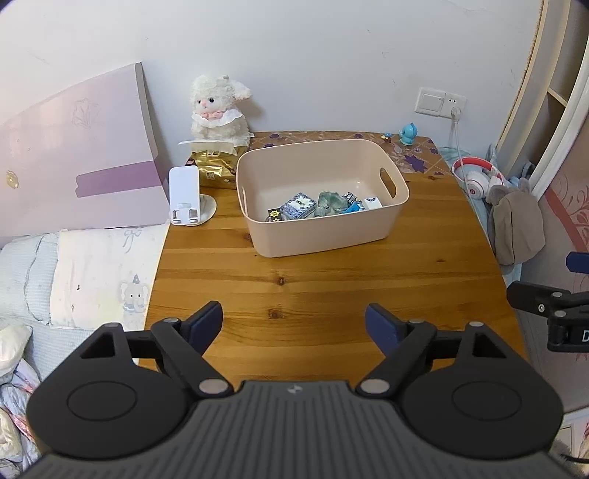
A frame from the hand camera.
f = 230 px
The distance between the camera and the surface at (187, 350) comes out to 69 mm.
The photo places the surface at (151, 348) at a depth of 75 mm.
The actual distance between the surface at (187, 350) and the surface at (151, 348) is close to 23 mm.
